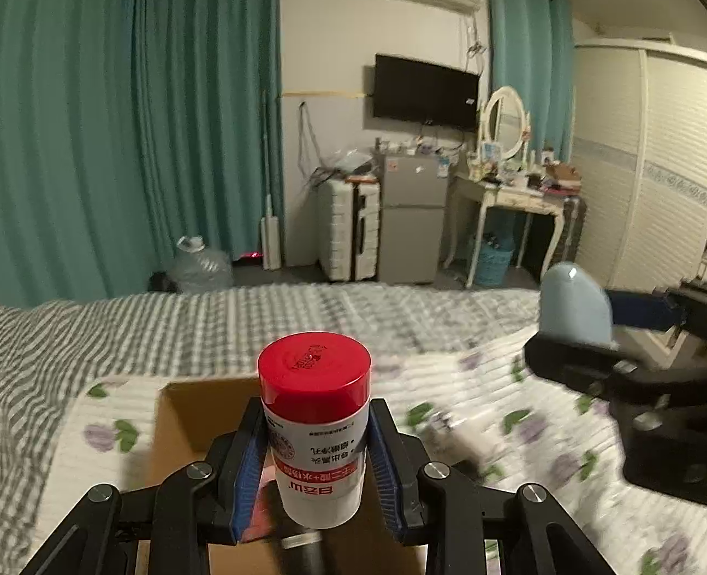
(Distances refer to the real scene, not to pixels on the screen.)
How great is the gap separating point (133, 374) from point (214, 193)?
189.0 cm

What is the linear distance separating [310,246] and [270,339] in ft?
6.12

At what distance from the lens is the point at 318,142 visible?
1.96m

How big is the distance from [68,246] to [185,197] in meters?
1.05

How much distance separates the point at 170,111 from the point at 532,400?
7.388 ft

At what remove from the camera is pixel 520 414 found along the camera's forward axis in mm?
402

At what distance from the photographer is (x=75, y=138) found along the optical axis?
95.4 centimetres

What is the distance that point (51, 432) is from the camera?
0.24 meters

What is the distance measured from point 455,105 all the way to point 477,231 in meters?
0.85

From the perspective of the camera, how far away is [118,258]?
4.704ft

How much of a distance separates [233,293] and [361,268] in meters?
1.43

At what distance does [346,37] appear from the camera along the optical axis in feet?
5.48

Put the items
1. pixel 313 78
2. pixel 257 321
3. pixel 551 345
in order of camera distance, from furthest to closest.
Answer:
pixel 313 78
pixel 257 321
pixel 551 345

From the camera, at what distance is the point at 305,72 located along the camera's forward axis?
1.75 meters

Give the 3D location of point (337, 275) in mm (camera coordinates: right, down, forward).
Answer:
(-91, -71, 1953)

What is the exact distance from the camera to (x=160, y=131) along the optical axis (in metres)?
1.70

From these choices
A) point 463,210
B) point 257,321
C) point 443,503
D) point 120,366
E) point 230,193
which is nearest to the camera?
point 443,503

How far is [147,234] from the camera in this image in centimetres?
185.5

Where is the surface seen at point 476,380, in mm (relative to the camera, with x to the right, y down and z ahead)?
(179, 128, 449)

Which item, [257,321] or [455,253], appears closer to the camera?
[257,321]

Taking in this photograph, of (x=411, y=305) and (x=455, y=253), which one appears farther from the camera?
(x=455, y=253)

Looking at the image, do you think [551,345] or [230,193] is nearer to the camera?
[551,345]

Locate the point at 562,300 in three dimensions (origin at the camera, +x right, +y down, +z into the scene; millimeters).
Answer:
(89, 3, 123)
